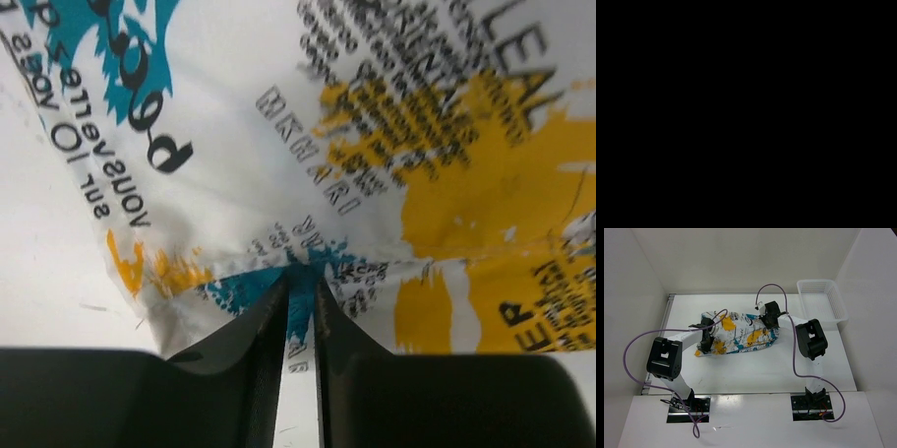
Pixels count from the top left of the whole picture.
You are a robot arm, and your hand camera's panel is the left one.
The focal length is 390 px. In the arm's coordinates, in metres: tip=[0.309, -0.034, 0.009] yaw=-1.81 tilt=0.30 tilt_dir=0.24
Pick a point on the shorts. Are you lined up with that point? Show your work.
Shorts: pixel (413, 148)
Going straight down, the gripper lands at: (299, 282)
Error right in the image ≈ 0.035 m
Error up in the image ≈ 0.059 m
Image right, in the arm's axes = (cos(yaw), sin(yaw)) = (cos(-1.81), sin(-1.81)) = (-0.237, -0.972)
Image up, in the arm's axes = (-sin(yaw), cos(yaw)) = (0.972, -0.237)
Move = error right × image right + error up × image up = 0.035 × (-0.237, -0.972) + 0.059 × (0.972, -0.237) = (0.049, -0.048) m
Target = tip + move = (0.309, -0.034) + (0.049, -0.048) = (0.358, -0.082) m
Distance to move = √(0.049² + (-0.048)²) = 0.069 m
Lined up (within 0.02 m)? 0.069 ≥ 0.02, so no
